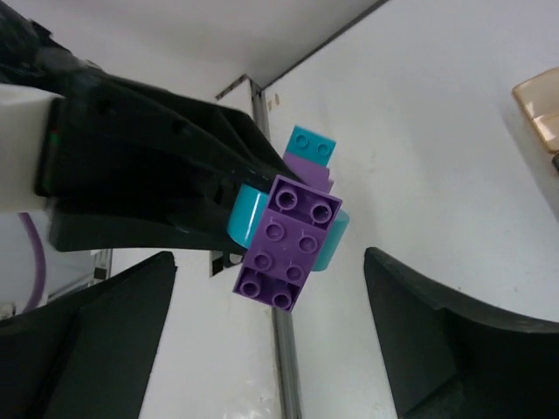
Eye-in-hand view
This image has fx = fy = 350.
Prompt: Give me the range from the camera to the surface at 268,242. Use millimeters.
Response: 160 mm

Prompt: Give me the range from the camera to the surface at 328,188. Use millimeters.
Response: 228 mm

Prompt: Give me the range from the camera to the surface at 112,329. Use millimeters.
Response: 95 mm

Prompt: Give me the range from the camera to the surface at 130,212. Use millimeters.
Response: 174 mm

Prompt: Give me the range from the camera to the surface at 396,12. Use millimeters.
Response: 526 mm

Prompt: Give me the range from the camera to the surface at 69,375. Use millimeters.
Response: 76 mm

